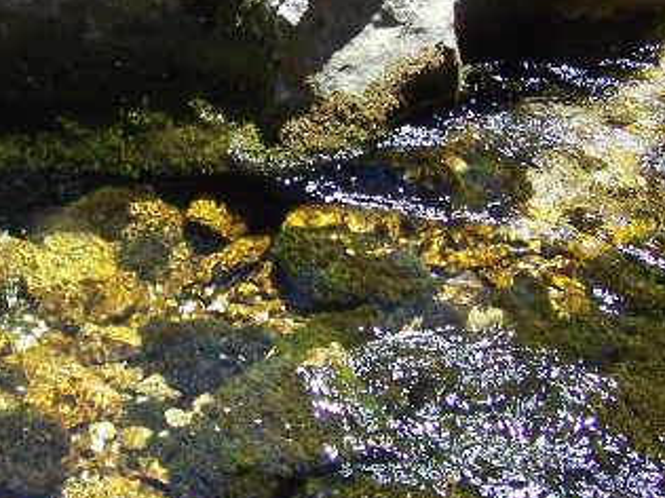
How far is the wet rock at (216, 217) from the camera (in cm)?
396.6
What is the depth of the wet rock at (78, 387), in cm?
341.8
